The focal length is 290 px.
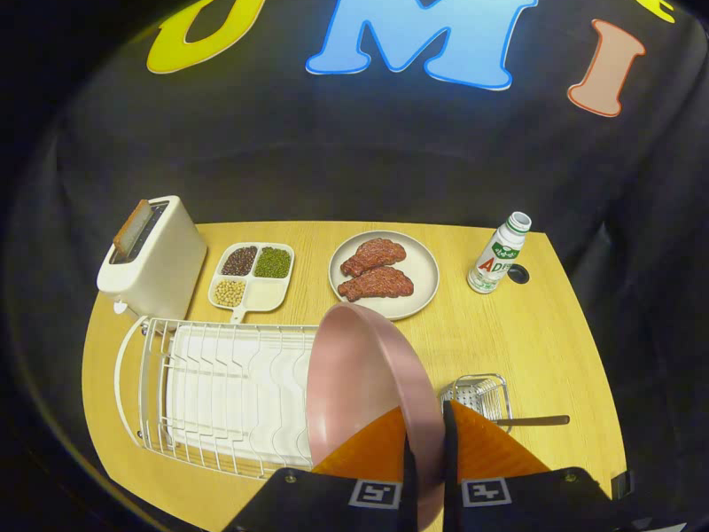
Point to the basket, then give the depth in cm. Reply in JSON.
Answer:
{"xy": [479, 393], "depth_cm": 35.3}

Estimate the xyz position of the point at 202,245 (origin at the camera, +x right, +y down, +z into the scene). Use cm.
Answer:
(-32.3, -5.5, 54.7)

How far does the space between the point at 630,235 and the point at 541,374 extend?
1.859 feet

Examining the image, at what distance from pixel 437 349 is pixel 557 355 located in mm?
235

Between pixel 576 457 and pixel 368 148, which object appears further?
pixel 368 148

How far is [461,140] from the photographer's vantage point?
0.474 m

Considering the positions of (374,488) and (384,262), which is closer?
(374,488)

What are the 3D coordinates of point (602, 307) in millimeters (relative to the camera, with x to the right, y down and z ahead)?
(750, 135, 645)

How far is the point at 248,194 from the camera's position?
23.63 inches

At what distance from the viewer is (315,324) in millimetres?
474

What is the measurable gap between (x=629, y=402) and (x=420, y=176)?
0.918m

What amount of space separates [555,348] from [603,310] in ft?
1.463

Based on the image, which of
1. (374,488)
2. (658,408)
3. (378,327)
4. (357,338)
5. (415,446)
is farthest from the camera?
(658,408)

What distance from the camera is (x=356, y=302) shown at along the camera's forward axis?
500 millimetres

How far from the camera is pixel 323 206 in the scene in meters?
0.633

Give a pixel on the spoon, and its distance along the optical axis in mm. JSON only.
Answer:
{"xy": [536, 420], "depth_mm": 231}

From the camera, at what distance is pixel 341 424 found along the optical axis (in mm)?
216

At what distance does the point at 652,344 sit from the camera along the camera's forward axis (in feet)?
1.400

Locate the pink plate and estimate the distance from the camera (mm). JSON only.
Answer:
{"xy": [359, 385], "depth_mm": 212}

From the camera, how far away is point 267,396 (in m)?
0.383

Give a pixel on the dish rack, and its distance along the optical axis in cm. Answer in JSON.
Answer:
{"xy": [213, 393], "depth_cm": 38.2}
